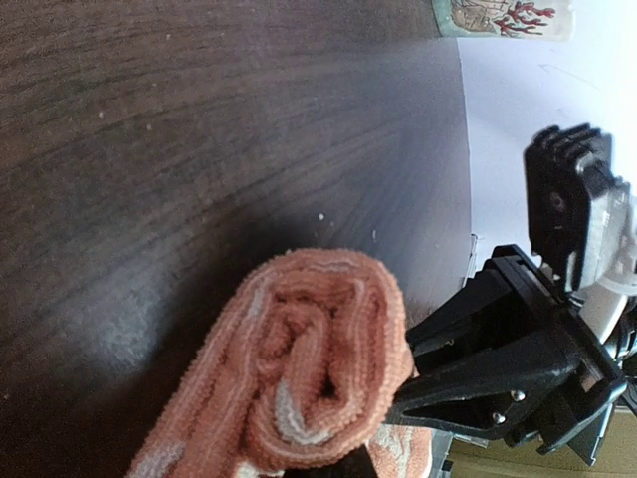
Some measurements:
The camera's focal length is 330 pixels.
roll pixel: [318, 359]
the spot at [320, 217] vs the spot at [587, 110] farther: The spot at [587, 110]
depth of the spot at [291, 97]: 4 inches
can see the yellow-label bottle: No
